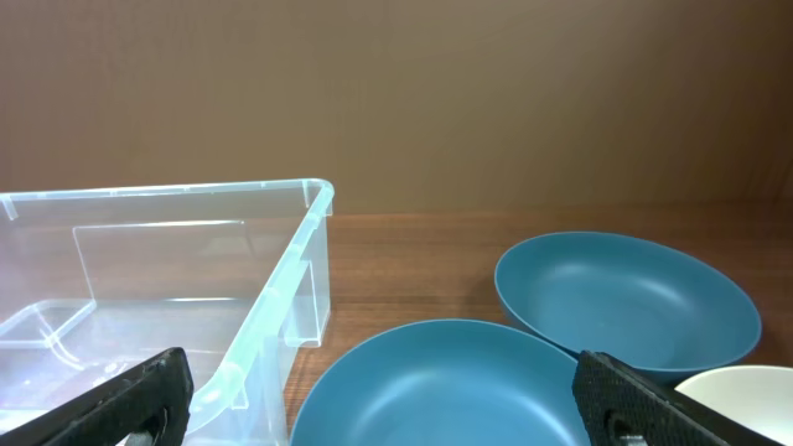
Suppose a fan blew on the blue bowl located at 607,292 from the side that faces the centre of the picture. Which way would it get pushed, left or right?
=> right
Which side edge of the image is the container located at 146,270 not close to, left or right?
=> right
